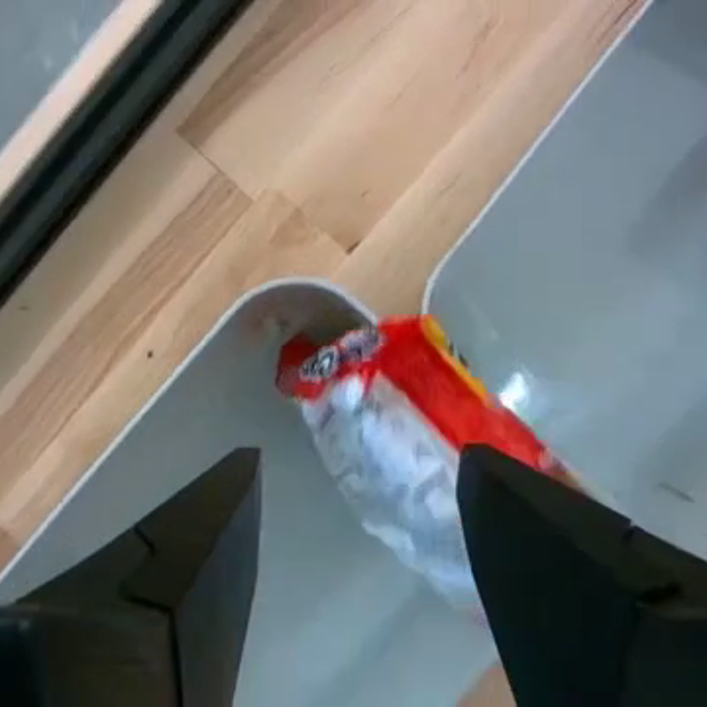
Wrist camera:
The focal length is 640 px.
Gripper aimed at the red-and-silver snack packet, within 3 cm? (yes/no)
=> yes
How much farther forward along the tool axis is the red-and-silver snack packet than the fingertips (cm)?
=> 2.6 cm
